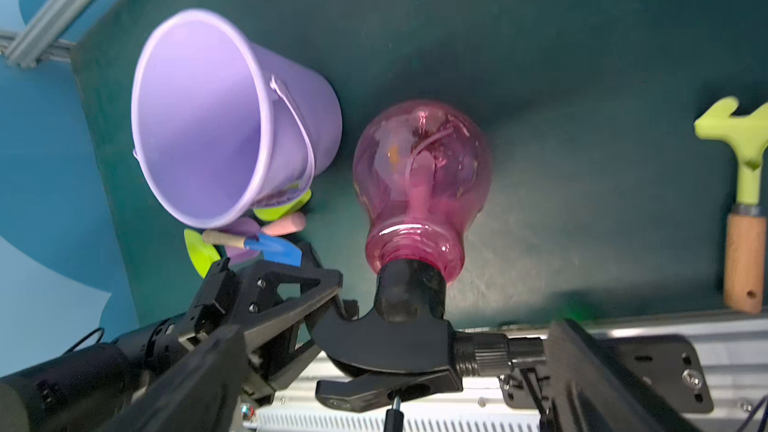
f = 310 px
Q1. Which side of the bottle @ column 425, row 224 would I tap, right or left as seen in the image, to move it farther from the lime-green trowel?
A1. right

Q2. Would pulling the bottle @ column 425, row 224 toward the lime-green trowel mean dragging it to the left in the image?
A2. no

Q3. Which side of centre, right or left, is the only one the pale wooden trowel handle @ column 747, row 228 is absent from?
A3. left

